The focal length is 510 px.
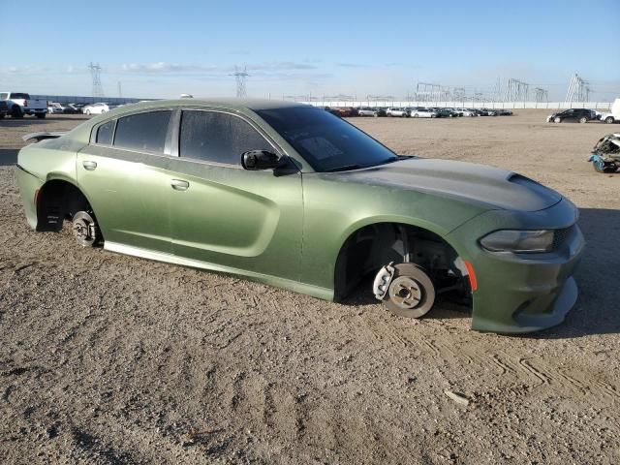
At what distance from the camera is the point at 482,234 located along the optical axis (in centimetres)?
308

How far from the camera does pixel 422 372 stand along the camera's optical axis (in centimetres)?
294

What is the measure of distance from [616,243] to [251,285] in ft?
13.1

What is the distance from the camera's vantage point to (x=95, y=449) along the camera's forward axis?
7.30ft

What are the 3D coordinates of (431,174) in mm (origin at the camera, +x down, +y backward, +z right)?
(-429, -3775, 904)

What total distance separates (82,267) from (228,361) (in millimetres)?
2319

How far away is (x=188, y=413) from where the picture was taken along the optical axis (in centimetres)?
252

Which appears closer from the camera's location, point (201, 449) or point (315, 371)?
point (201, 449)

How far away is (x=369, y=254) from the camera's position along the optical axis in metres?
3.87

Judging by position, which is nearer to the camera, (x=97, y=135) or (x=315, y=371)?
(x=315, y=371)

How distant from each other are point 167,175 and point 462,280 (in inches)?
94.7

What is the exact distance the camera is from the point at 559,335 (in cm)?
338

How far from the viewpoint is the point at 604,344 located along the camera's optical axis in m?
3.27

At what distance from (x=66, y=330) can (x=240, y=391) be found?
1.46 m

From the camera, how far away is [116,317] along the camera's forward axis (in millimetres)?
3645

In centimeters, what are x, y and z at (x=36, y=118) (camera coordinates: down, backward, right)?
(-901, -4019, -2166)

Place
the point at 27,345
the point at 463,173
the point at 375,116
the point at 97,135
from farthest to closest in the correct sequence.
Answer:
the point at 375,116, the point at 97,135, the point at 463,173, the point at 27,345

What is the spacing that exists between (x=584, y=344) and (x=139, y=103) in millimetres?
3983

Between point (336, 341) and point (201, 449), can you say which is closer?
point (201, 449)

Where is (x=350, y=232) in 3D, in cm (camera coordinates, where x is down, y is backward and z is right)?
(0, -341, 27)

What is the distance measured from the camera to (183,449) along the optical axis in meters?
2.25

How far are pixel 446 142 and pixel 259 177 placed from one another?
56.2 feet

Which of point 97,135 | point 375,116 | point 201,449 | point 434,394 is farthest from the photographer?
point 375,116
